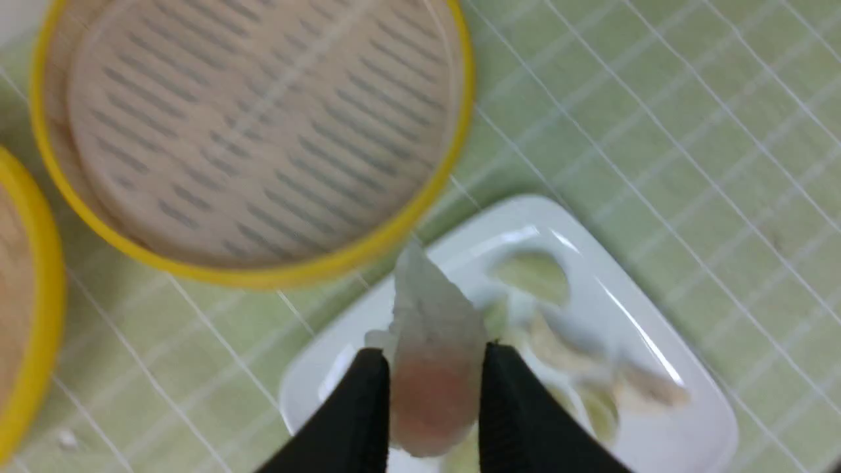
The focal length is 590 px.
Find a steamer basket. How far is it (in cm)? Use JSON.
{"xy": [250, 122], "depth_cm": 39.1}
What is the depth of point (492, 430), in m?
0.104
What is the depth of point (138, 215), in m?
0.362
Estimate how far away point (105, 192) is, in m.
0.360
